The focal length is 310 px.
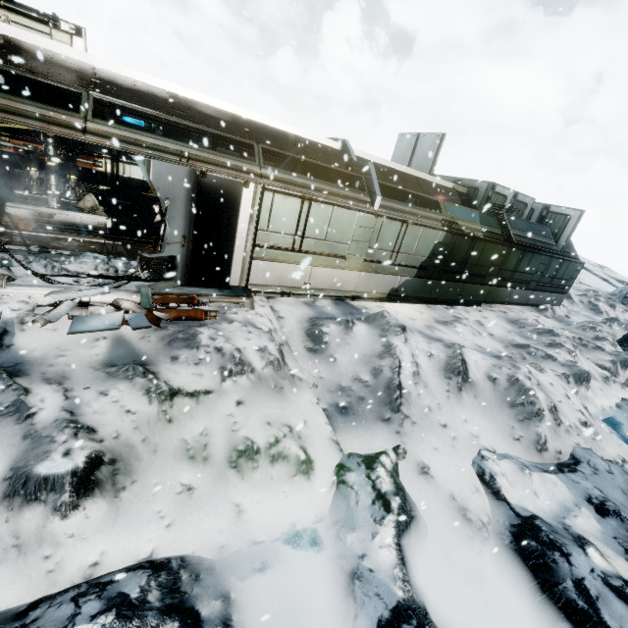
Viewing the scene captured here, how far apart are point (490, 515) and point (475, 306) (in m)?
10.4

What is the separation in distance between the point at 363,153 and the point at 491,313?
8594mm

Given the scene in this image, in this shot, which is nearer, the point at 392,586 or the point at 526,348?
the point at 392,586

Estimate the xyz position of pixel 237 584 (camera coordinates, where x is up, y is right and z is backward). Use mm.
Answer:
(-3033, -853, -3523)

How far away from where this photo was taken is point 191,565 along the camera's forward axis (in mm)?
3531

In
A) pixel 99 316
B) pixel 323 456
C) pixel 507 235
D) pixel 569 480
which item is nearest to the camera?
pixel 323 456

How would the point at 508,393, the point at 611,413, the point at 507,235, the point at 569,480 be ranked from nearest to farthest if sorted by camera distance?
the point at 569,480 → the point at 508,393 → the point at 611,413 → the point at 507,235

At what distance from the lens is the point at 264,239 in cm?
822

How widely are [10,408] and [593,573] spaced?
787cm

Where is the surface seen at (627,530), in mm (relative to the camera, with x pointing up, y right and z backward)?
(-3639, 5273, -5281)

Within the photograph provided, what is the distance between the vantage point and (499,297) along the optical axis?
14.5 meters

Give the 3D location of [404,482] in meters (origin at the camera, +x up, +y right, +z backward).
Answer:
(-2.84, 1.53, -5.30)

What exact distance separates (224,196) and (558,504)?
917 cm

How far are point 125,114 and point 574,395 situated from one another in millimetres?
16686

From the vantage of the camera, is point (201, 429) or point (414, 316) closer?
point (201, 429)

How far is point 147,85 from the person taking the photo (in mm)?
8000

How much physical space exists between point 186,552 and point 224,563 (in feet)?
1.49

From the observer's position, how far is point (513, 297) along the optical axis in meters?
15.0

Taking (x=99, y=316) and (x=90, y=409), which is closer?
(x=90, y=409)

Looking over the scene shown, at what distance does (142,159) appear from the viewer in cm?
563

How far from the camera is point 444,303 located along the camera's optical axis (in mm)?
12812

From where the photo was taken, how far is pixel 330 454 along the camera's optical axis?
17.5 ft

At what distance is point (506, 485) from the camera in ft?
18.6
